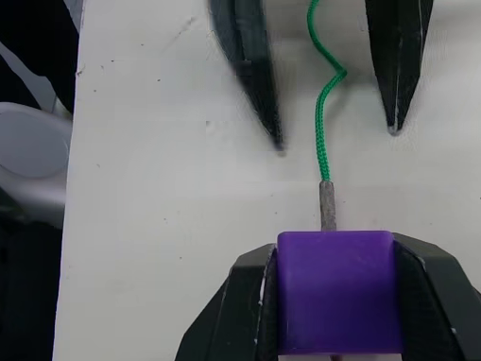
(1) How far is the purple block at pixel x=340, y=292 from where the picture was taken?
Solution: Maybe 3.2 inches.
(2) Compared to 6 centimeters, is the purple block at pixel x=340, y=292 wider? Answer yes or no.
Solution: no
